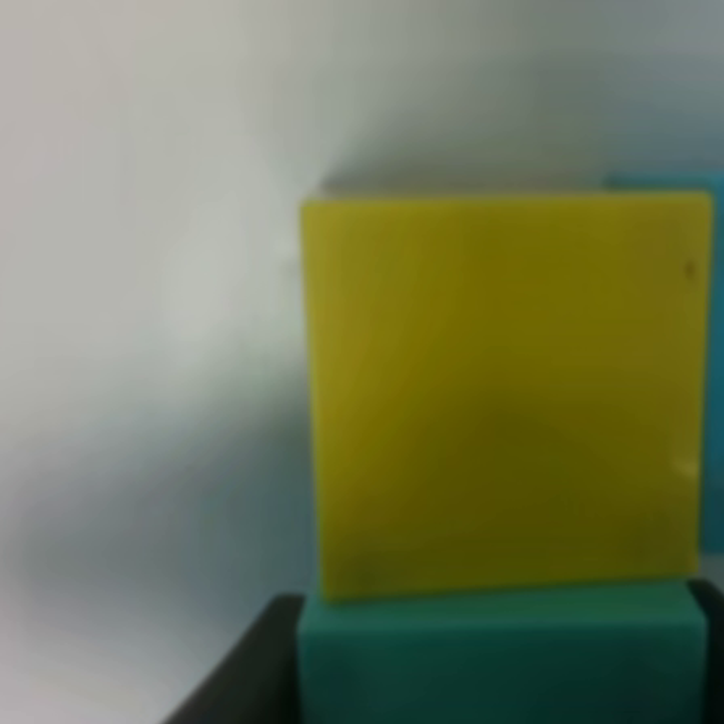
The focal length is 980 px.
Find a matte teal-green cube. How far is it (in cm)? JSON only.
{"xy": [500, 677], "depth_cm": 11.1}
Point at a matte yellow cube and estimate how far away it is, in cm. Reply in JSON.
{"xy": [503, 395], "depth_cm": 10.9}
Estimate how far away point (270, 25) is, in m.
0.13
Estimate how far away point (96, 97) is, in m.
0.13
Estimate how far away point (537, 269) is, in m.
0.11
